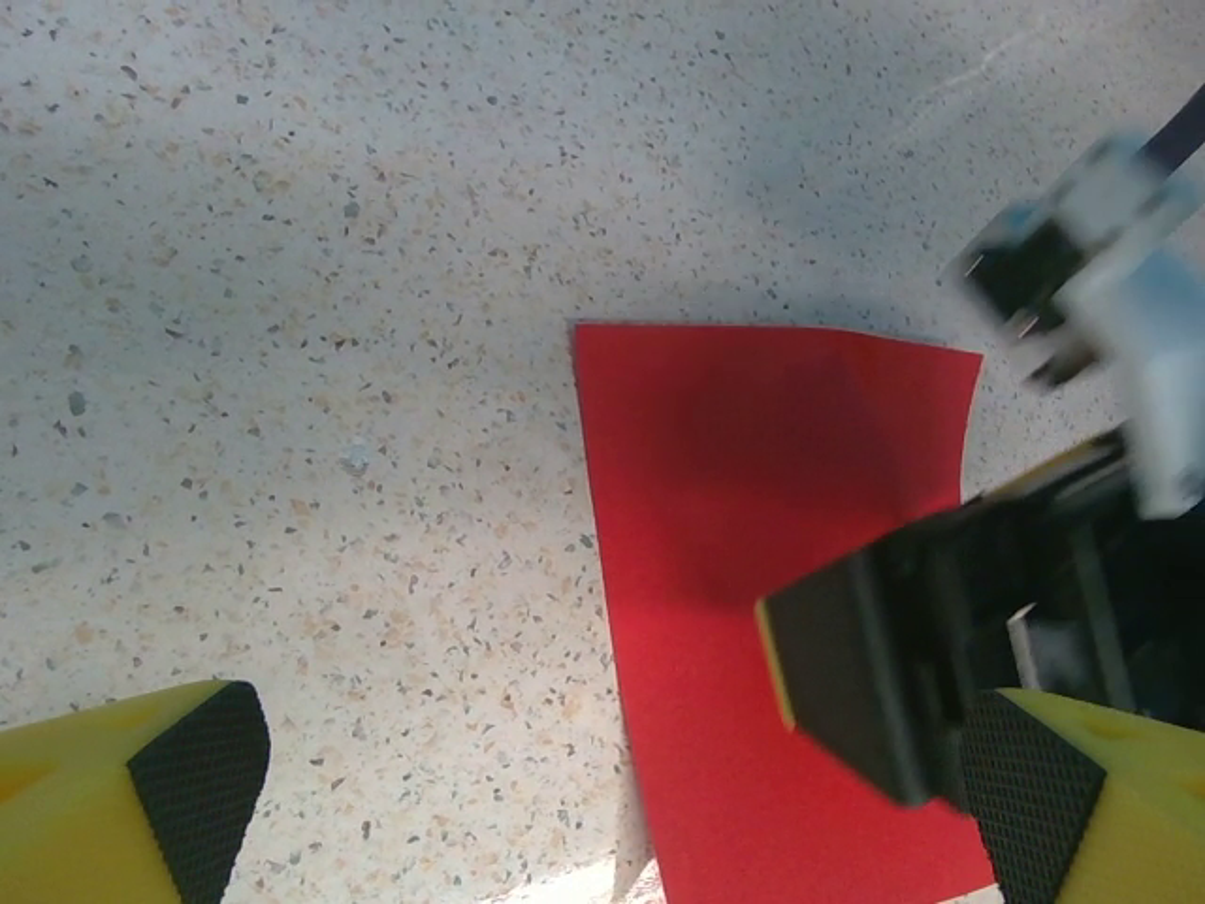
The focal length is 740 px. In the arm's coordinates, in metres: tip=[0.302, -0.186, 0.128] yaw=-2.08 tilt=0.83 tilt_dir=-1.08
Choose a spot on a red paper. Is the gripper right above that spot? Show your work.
Red paper: pixel (755, 452)
Going straight down, the gripper lands at: (389, 655)
Error right in the picture ≈ 0.125 m
Error up in the picture ≈ 0.067 m
Picture right, in the arm's axes = (cos(yaw), sin(yaw)) = (cos(-2.08), sin(-2.08)) = (-0.487, -0.873)
Picture up, in the arm's axes = (-sin(yaw), cos(yaw)) = (0.873, -0.487)
Move = error right × picture right + error up × picture up = 0.125 × (-0.487, -0.873) + 0.067 × (0.873, -0.487) = (-0.002, -0.142) m
New position = tip + move = (0.302, -0.186) + (-0.002, -0.142) = (0.300, -0.328) m
Distance to move = √((-0.002)² + (-0.142)²) = 0.142 m
Lined up (within 0.02 m)? 0.142 ≥ 0.02, so no
